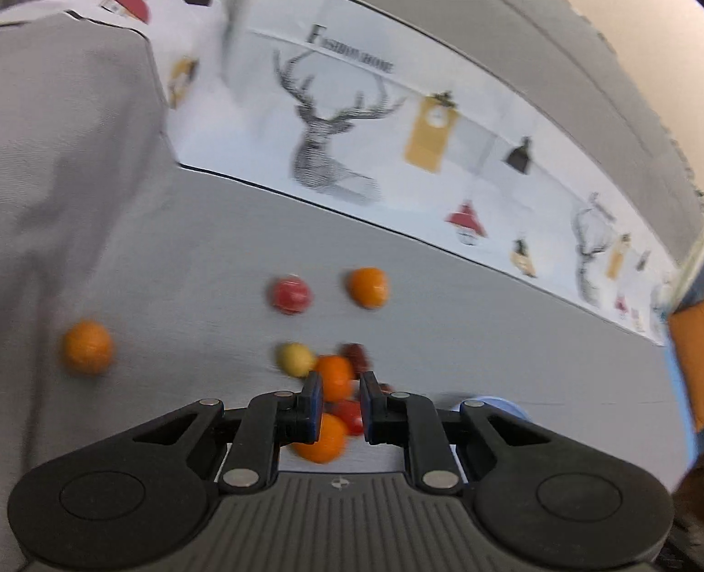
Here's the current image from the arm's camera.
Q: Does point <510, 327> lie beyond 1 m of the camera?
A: No
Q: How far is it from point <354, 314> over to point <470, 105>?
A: 0.371 m
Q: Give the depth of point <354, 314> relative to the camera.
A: 0.327 m
